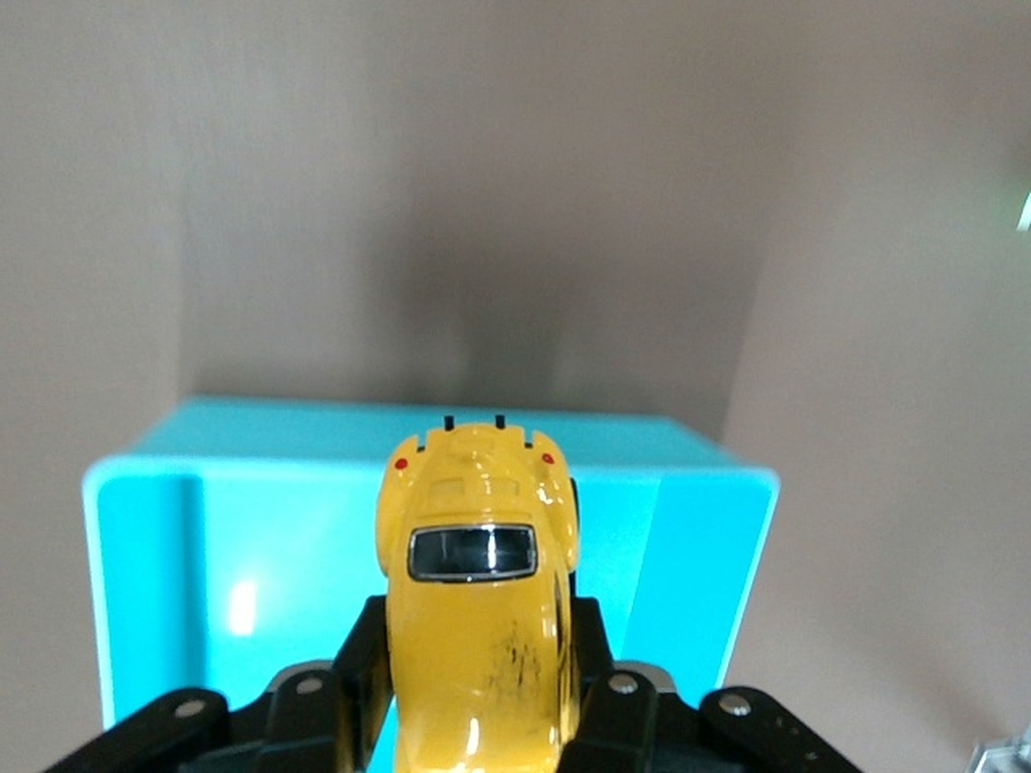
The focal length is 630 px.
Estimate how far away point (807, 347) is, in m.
0.427
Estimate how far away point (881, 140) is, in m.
0.391
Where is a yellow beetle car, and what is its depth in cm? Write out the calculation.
Position in the image: (479, 614)
Edges: (387, 596), (573, 594)
Size in pixels = √((573 − 387)² + (596 − 594)²) = 186 px
Physical size ≈ 3.9 cm
Distance = focal length × physical size ÷ size in pixels = 630 × 3.9 ÷ 186 = 13.2 cm
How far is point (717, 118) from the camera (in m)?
0.358
